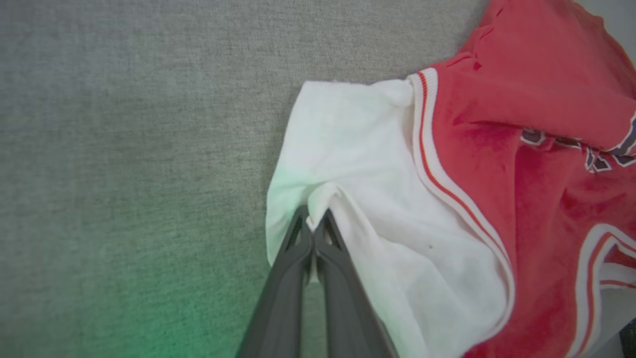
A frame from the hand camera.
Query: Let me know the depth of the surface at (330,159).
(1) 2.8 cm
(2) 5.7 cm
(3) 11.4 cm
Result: 3
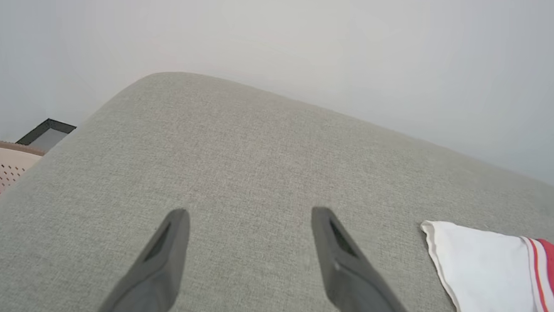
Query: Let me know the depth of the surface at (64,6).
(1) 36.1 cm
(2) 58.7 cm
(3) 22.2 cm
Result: 2
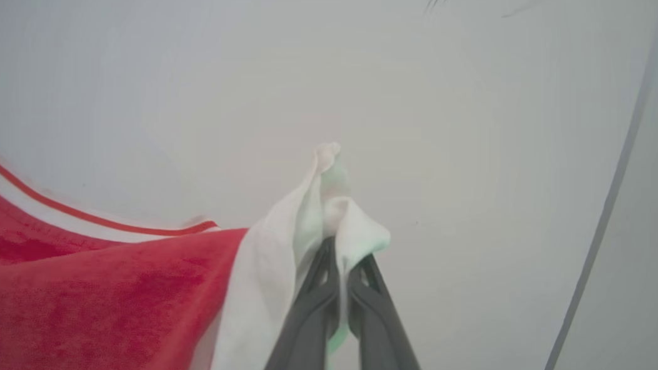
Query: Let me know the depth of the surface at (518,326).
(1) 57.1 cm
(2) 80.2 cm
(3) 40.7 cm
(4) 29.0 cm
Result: 3
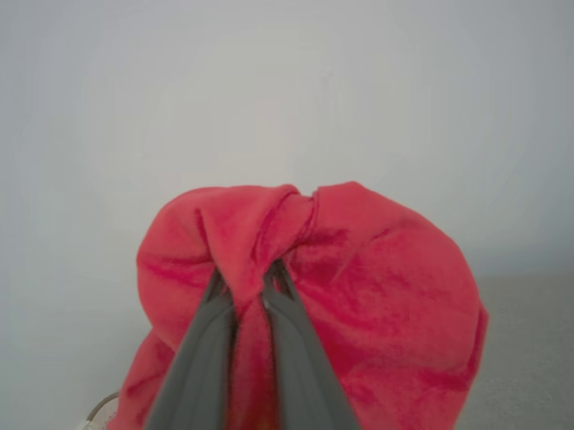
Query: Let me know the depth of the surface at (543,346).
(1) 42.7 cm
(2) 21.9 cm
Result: 1
